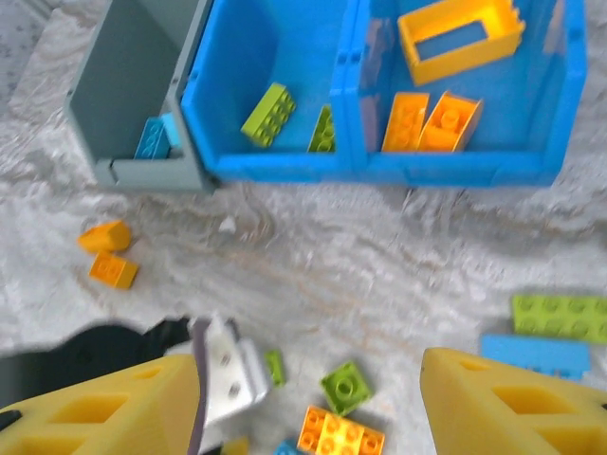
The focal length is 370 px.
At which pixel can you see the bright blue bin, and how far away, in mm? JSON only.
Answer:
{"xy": [379, 172], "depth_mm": 312}

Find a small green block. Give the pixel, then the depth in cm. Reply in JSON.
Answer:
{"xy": [346, 387], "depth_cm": 29.5}

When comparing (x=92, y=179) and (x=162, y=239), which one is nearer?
(x=162, y=239)

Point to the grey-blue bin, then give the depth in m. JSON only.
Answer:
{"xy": [123, 85], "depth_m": 0.445}

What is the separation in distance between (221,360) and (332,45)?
14.70 inches

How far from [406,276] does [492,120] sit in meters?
0.167

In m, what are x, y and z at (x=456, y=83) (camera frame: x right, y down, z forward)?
(0.151, -0.144, 0.366)

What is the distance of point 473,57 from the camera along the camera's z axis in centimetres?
35.5

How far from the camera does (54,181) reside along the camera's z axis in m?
0.539

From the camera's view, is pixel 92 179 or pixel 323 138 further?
pixel 92 179

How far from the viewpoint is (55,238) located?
49.8cm

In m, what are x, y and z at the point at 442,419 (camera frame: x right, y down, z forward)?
(0.030, 0.042, 0.081)

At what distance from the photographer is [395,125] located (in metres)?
0.346

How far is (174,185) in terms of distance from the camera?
1.288 feet

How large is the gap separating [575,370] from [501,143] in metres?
0.193

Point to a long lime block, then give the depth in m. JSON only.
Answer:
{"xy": [560, 318], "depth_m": 0.261}

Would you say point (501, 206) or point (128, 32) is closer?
point (501, 206)

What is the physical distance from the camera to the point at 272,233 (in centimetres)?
38.6

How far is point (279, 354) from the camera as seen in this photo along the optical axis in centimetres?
34.1

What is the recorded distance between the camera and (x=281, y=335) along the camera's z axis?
34.7cm

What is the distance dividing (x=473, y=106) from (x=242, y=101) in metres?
0.232
